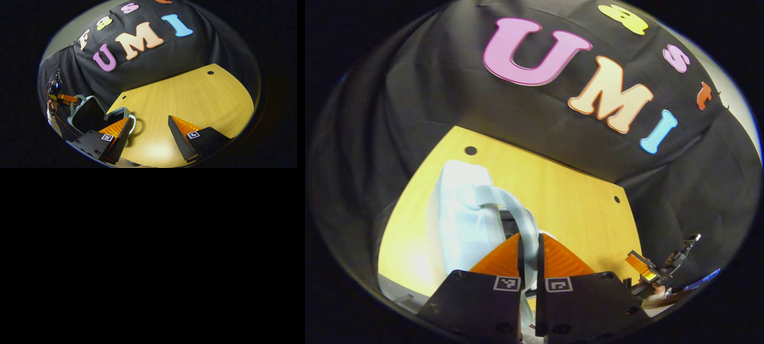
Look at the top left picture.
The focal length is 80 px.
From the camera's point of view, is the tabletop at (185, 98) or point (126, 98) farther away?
point (126, 98)
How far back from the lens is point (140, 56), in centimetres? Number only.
59.9
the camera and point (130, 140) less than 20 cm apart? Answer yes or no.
No
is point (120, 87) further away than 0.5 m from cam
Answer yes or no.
Yes
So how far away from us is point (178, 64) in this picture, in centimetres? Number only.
58.7
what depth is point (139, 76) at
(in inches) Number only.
27.9
